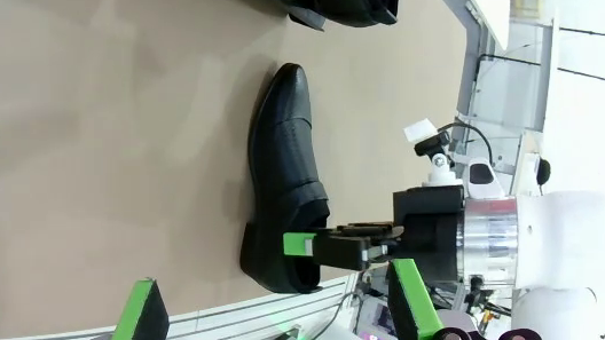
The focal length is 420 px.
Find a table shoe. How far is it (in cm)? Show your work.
Position in the image: (284, 174)
Opposite edges: (280, 291), (296, 64)
Size in the image = sqrt((296 - 280)**2 + (291 - 64)**2) = 228 px
Real size ~ 27.1 cm
Distance from the camera = focal length * real size / size in the image = 420 * 27.1 / 228 = 49.9 cm
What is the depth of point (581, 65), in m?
3.052
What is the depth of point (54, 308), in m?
0.342
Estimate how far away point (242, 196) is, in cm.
49.9
